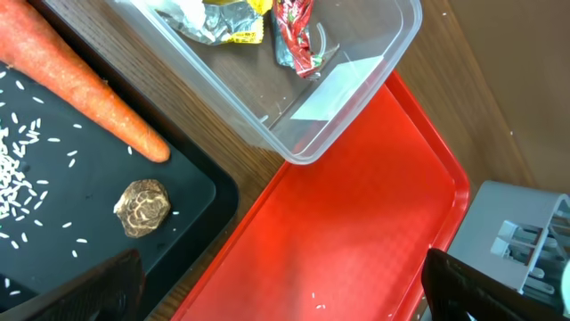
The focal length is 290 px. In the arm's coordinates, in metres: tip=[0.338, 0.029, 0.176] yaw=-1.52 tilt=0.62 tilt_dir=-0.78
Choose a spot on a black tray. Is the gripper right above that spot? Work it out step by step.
Black tray: at (183, 174)
Going straight down, the gripper lands at: (187, 187)
Offset right in the picture ≈ -0.003 m
Offset up in the picture ≈ 0.012 m
Picture right, in the arm's axes = (cos(yaw), sin(yaw)) = (cos(-1.52), sin(-1.52)) = (0.051, -0.999)
Picture up, in the arm's axes = (-sin(yaw), cos(yaw)) = (0.999, 0.051)
Move = offset right × picture right + offset up × picture up = -0.003 × (0.051, -0.999) + 0.012 × (0.999, 0.051) = (0.012, 0.004) m
New position = tip + move = (0.338, 0.029) + (0.012, 0.004) = (0.350, 0.033) m
Length of the move = √(0.012² + 0.004²) = 0.013 m
Lined up (within 0.02 m)? 0.013 < 0.02, so yes
